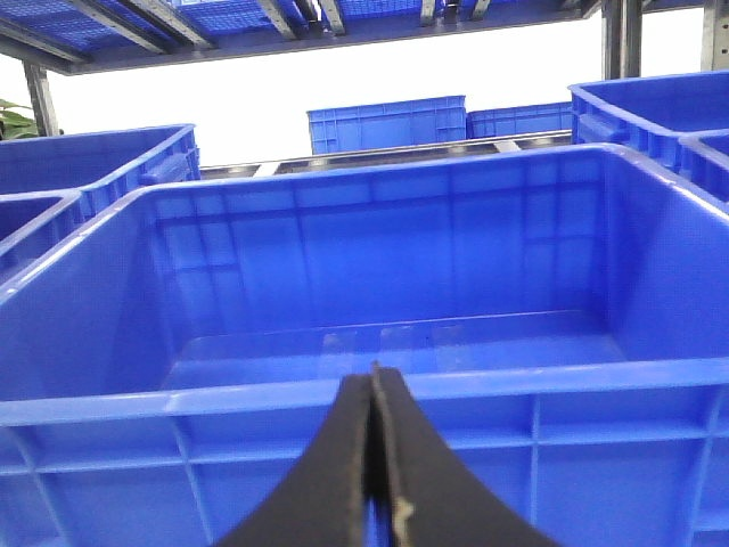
1. Which is at less depth: the empty blue box at (393, 274) or pixel (621, 429)?
pixel (621, 429)
2. Of the two, pixel (386, 456) and pixel (506, 296), which is closest to the camera?
pixel (386, 456)
3. Which of the two, pixel (428, 233) or pixel (152, 442), is further from the camera?
pixel (428, 233)
4. Check whether the distance from the camera to pixel (270, 497) is below 130 mm. Return a boolean.
true
5. Compute the depth of pixel (533, 301) in camera coordinates. Report lengths in millimetres. Digits only.
539
6. How far are pixel (270, 497) and pixel (386, 456) from each other? Report lengths in millimetres. Digits only.
19
